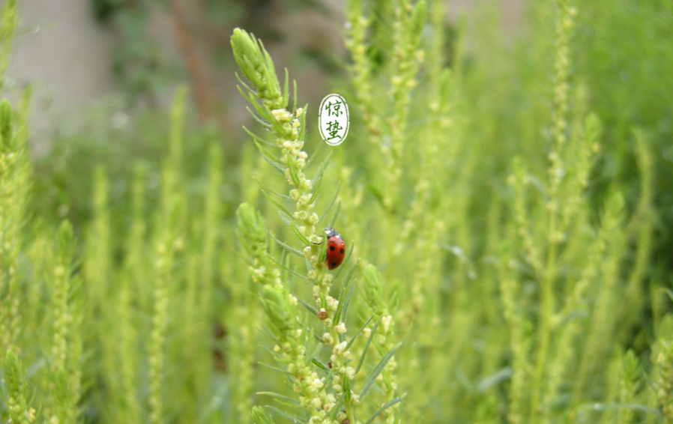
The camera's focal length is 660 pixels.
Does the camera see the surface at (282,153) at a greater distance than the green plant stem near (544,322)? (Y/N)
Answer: N
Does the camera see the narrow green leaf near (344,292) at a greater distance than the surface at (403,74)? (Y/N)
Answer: N
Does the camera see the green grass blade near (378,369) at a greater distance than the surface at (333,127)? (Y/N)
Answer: N
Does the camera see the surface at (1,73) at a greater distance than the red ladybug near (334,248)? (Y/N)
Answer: Y
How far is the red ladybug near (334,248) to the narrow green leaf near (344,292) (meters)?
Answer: 0.008
